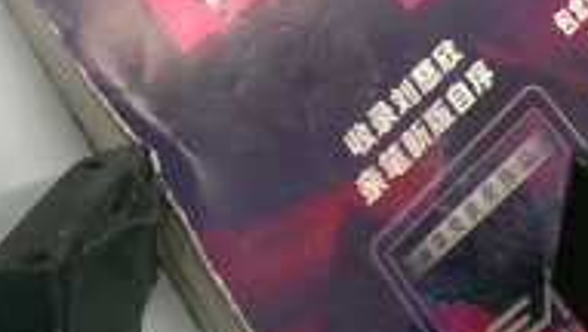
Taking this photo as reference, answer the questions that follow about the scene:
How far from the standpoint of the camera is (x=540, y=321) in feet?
0.320

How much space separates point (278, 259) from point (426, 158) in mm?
31

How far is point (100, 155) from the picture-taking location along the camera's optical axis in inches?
3.47

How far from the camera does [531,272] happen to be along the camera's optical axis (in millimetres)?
98

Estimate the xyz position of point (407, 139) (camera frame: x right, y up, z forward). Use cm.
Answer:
(1.9, 0.4, 11.3)

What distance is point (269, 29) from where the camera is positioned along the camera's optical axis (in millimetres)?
114

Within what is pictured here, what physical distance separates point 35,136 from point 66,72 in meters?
0.012

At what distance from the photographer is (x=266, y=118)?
11.0 centimetres

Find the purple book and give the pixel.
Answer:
(380, 66)

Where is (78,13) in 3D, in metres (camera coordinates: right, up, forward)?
(-0.035, 0.025, 0.109)

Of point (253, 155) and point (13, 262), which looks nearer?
point (13, 262)

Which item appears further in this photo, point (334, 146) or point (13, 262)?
point (334, 146)

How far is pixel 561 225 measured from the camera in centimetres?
9.6

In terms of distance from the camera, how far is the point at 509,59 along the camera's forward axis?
0.121 metres

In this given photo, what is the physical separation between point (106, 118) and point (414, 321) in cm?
5.8

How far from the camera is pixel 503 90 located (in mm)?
119
